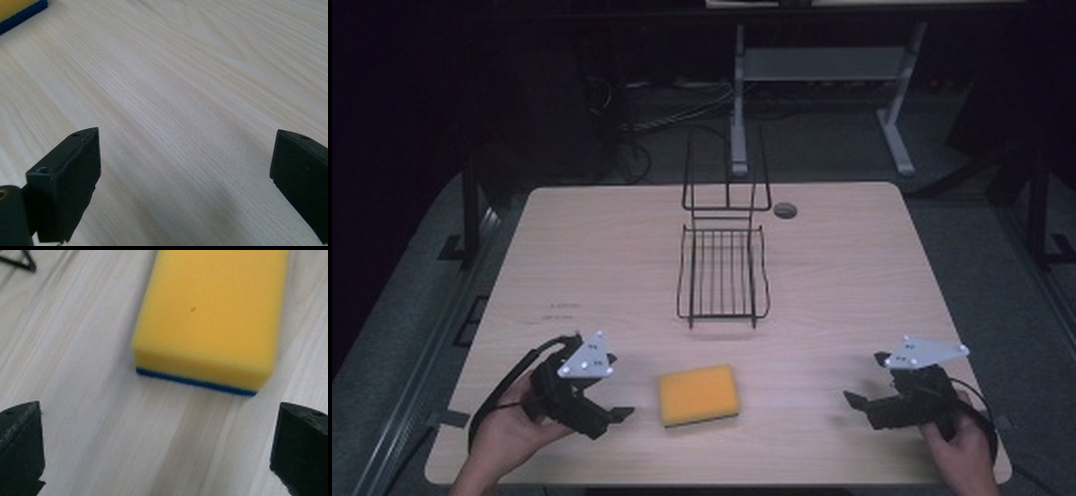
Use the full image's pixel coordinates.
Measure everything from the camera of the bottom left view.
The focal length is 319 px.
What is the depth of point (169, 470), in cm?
17.0
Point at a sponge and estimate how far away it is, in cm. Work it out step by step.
Location: (216, 297)
Edges: (144, 295), (280, 311)
Span in the image = sqrt((280 - 144)^2 + (311 - 295)^2) = 137 px
True span ≈ 6.9 cm
Depth = focal length * true span / span in the image = 319 * 6.9 / 137 = 16.1 cm
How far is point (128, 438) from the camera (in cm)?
17.8
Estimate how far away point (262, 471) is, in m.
0.17
